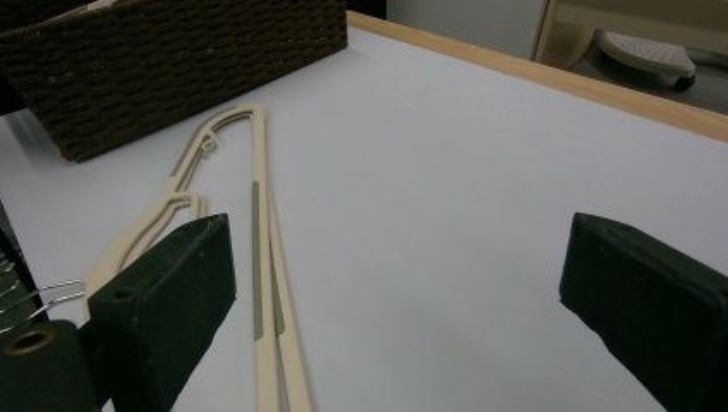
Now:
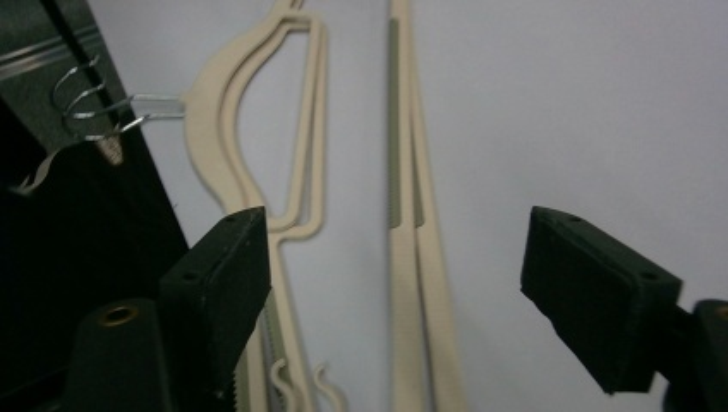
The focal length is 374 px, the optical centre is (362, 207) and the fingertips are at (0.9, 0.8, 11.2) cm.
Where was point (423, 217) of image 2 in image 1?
[283, 325]
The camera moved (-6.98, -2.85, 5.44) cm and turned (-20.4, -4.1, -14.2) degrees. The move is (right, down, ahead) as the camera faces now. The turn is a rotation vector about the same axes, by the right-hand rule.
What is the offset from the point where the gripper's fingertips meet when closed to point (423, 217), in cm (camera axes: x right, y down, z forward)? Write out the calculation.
Same point in image 1: (283, 325)
Lens distortion: small
With the camera's turn undone = (283, 325) rotated by (20.4, 4.1, 14.2) degrees = (304, 170)
Parallax in x = 304 - 423 = -119 px
Pixels from centre = 304 - 362 = -58 px
Depth = (focal length * move right - pixels from centre * move ahead) / parallax = (374 * (-6.98) - (-58) * 5.44) / (-119) = (-2610.52 - (-315.52)) / (-119) = -2295 / (-119) = 19.3 cm
Right of the camera = (x - centre x) * depth / focal length = (423 - 362) * 19.3 / 374 = 3.1 cm
Down from the camera = (y - centre y) * depth / focal length = (217 - 207) * 19.3 / 374 = 0.5 cm
Offset = (right, down, depth) - fingertips = (3.1, 0.5, 19.3) - (0.9, 0.8, 11.2) = (2.2, -0.3, 8.1) cm
Between the fingers? no
